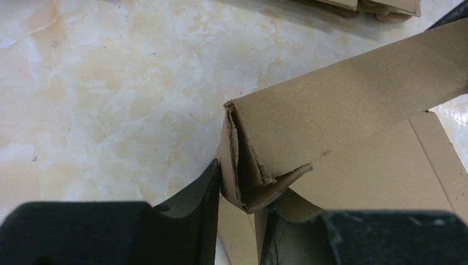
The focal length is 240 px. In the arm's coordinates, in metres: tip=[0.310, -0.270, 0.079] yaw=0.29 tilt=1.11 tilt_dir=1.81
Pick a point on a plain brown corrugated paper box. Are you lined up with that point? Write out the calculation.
Plain brown corrugated paper box: at (335, 128)
Going straight down, the gripper lands at: (237, 163)
Offset right in the picture ≈ 0.025 m
Offset up in the picture ≈ 0.005 m
Picture right, in the arm's axes = (cos(yaw), sin(yaw)) = (cos(0.29), sin(0.29)) = (0.958, 0.286)
Picture up, in the arm's axes = (-sin(yaw), cos(yaw)) = (-0.286, 0.958)
Move = offset right * picture right + offset up * picture up = 0.025 * (0.958, 0.286) + 0.005 * (-0.286, 0.958) = (0.023, 0.012) m
Target = tip + move = (0.310, -0.270) + (0.023, 0.012) = (0.333, -0.258) m
Distance to move = sqrt(0.023^2 + 0.012^2) = 0.026 m
Lined up (within 0.02 m)? 0.026 >= 0.02, so no
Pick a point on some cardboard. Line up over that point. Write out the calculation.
Cardboard: at (296, 121)
Going straight down, the gripper lands at: (237, 163)
Offset right in the picture ≈ 0.011 m
Offset up in the picture ≈ 0.007 m
Picture right, in the arm's axes = (cos(yaw), sin(yaw)) = (cos(0.29), sin(0.29)) = (0.958, 0.286)
Picture up, in the arm's axes = (-sin(yaw), cos(yaw)) = (-0.286, 0.958)
Move = offset right * picture right + offset up * picture up = 0.011 * (0.958, 0.286) + 0.007 * (-0.286, 0.958) = (0.009, 0.010) m
Target = tip + move = (0.310, -0.270) + (0.009, 0.010) = (0.319, -0.260) m
Distance to move = sqrt(0.009^2 + 0.010^2) = 0.013 m
Lined up before moving (within 0.02 m)? 0.013 < 0.02, so yes
